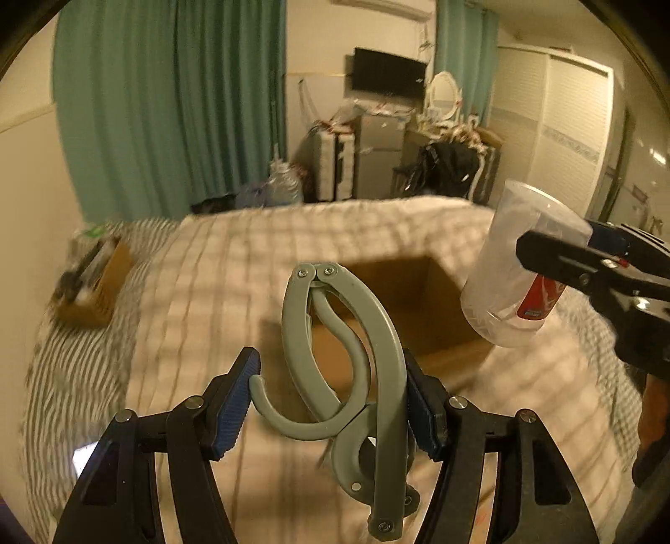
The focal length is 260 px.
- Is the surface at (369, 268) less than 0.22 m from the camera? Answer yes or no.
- no
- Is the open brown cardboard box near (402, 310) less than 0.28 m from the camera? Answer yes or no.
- no
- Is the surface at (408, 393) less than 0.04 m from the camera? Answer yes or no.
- no
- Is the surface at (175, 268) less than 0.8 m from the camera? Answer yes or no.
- yes
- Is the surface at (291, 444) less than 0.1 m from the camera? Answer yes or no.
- no
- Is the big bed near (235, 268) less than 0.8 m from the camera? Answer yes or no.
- yes
